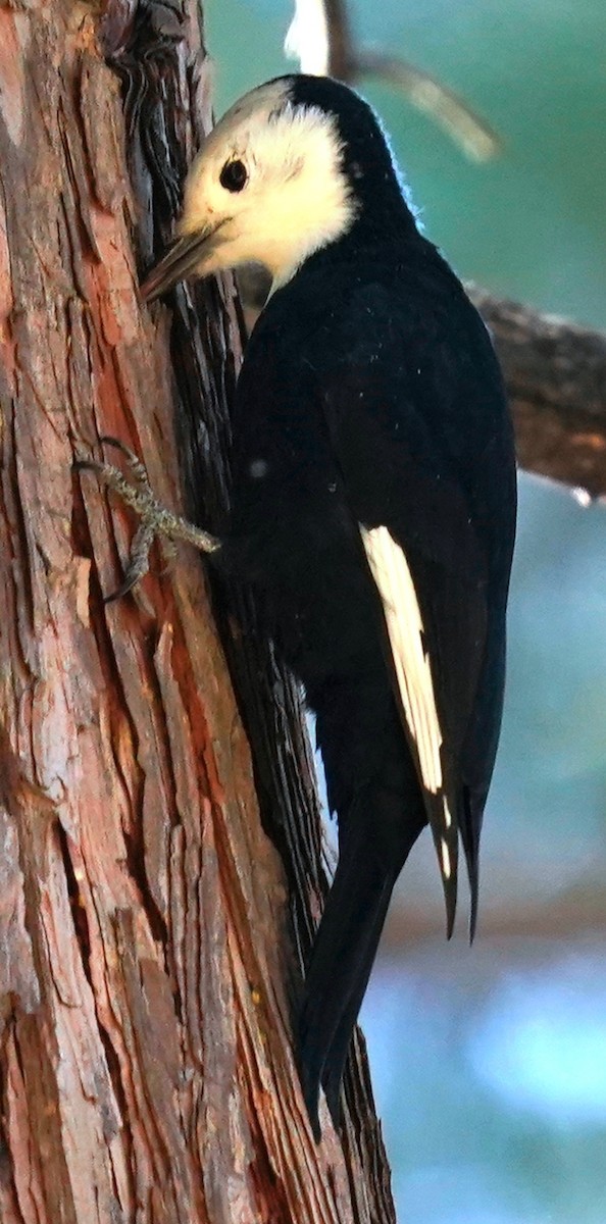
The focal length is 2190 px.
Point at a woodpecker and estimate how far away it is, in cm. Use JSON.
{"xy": [362, 501], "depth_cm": 41.0}
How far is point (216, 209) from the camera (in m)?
0.449
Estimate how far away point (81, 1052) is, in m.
0.348
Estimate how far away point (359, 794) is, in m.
0.413
